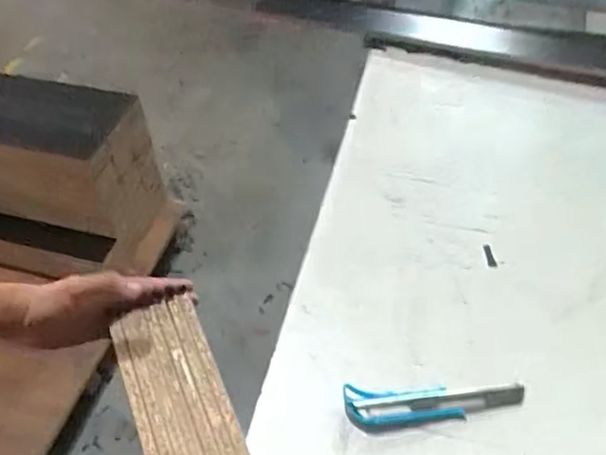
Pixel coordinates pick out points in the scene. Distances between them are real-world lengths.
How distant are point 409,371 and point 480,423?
9.4cm

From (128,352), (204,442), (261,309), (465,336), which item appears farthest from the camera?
(261,309)

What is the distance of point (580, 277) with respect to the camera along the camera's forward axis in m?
0.776

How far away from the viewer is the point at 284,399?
687 mm

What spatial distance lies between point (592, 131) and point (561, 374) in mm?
412

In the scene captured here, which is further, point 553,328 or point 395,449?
point 553,328

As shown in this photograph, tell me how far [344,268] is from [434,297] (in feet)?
0.392

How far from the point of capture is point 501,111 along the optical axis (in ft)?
3.221

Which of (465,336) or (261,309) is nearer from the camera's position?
(465,336)

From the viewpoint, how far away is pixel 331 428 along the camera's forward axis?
662 mm

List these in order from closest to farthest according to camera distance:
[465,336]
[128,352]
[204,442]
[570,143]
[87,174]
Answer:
[204,442] → [128,352] → [465,336] → [570,143] → [87,174]

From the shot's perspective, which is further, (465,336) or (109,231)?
(109,231)

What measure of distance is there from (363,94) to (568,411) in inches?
22.53

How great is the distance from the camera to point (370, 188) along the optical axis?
0.887 m

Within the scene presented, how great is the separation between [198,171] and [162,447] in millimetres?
1634

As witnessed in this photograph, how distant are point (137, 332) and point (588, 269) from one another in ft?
1.819

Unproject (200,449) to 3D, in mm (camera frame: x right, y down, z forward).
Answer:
(-93, 201, 561)

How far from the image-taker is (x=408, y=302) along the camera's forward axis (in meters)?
0.769

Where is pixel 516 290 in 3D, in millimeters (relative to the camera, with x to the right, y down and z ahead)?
(267, 78, 772)

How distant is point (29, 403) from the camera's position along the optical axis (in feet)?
4.573

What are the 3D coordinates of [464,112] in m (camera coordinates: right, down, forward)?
(0.260, -0.185, 0.991)

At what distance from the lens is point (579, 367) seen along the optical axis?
2.287 ft

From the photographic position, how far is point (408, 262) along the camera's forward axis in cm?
80.8
